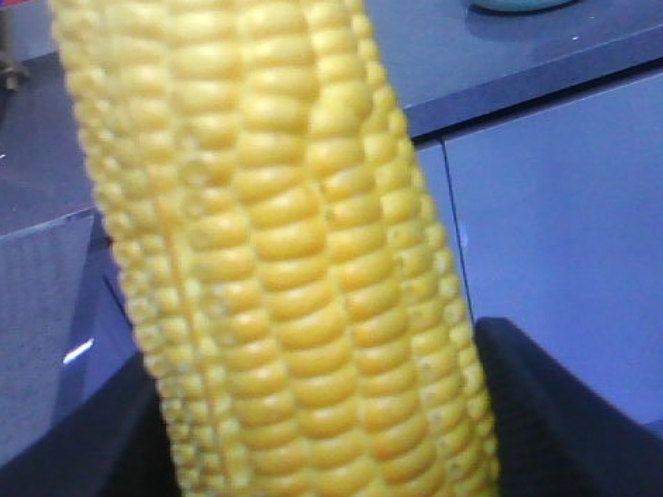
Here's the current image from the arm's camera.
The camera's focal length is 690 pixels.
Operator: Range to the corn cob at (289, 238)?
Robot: Around 81 millimetres.
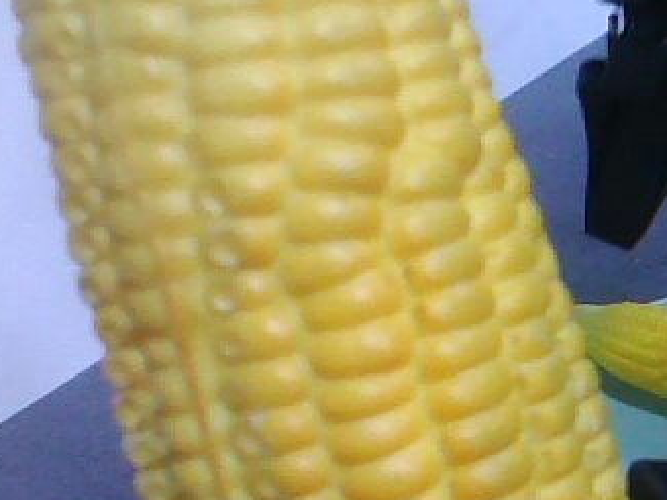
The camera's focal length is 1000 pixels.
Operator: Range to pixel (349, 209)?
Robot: Around 83 millimetres.
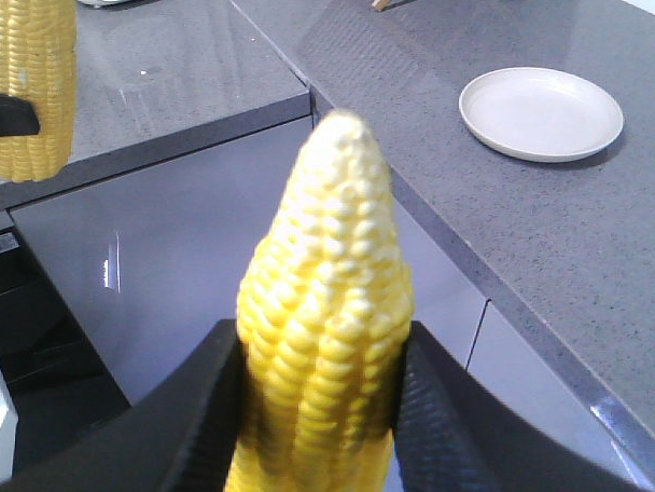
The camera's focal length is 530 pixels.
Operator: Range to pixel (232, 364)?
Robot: Around 100 millimetres.
